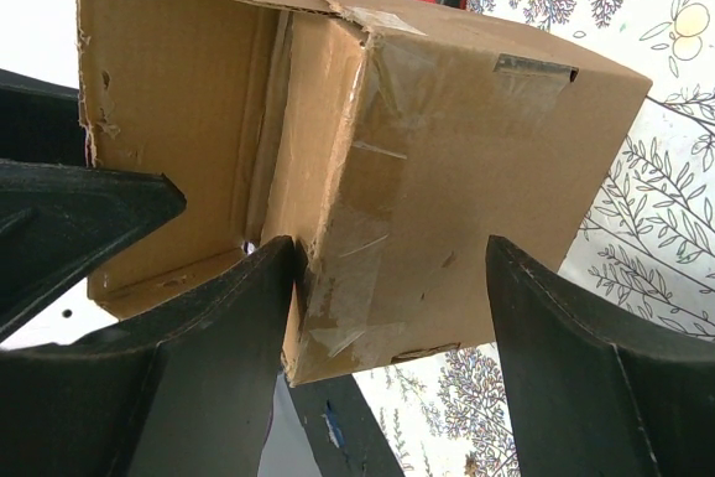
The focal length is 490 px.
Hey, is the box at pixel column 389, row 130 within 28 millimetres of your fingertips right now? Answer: No.
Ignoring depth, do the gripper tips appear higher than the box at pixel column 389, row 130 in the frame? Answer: No.
